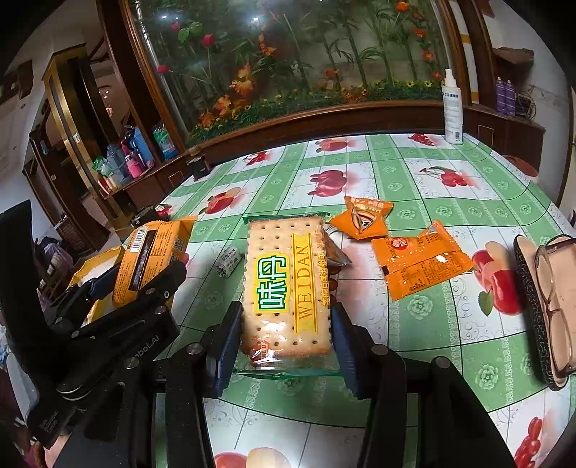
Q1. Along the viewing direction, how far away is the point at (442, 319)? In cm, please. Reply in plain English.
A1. About 14 centimetres from the camera.

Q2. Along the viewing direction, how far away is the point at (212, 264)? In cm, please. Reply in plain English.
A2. About 28 centimetres from the camera.

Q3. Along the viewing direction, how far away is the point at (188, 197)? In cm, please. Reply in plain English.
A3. About 50 centimetres from the camera.

